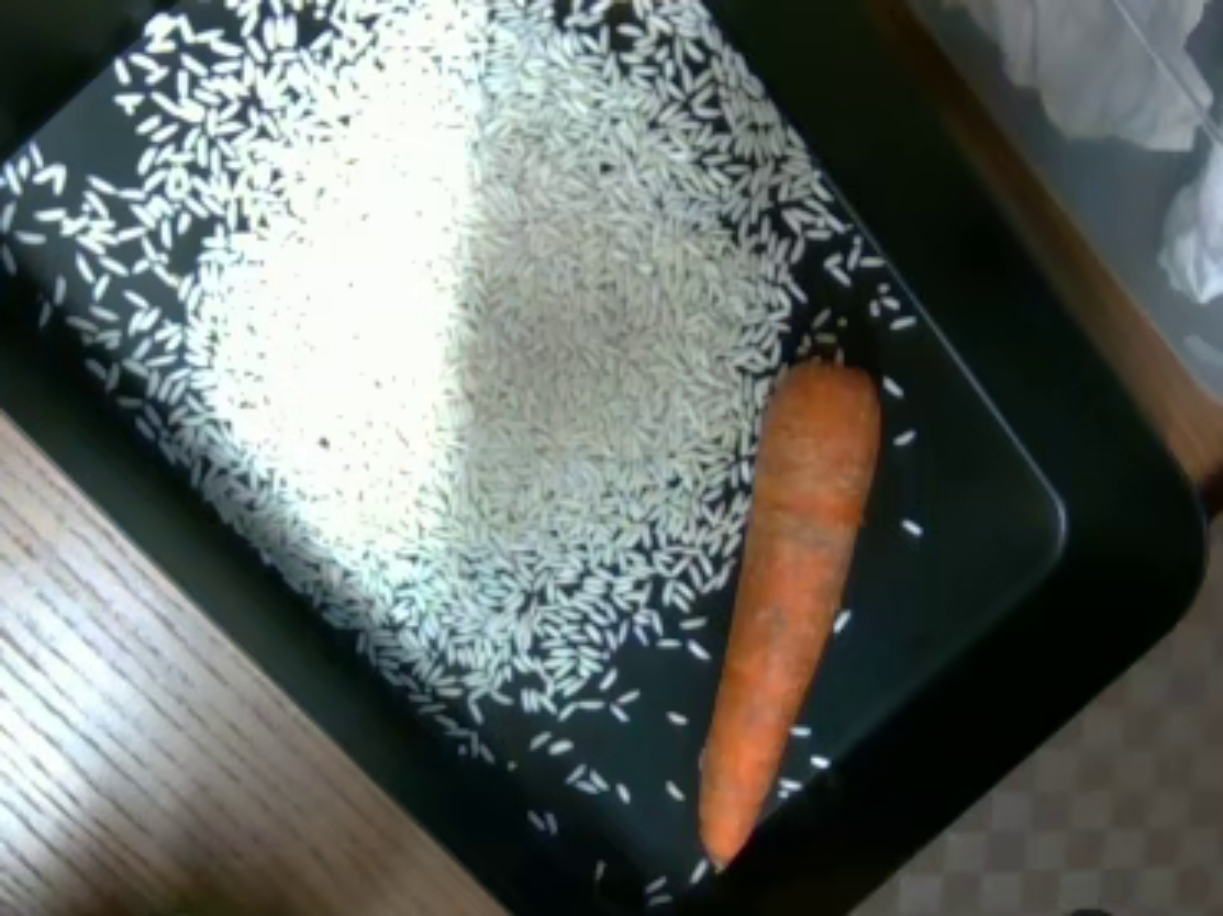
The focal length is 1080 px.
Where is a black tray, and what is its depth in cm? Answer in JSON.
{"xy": [1013, 607], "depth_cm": 29.2}
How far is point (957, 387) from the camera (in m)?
0.28
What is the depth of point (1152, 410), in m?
0.29
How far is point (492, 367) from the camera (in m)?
0.26
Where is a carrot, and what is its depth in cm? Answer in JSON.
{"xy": [822, 439], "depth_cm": 24.9}
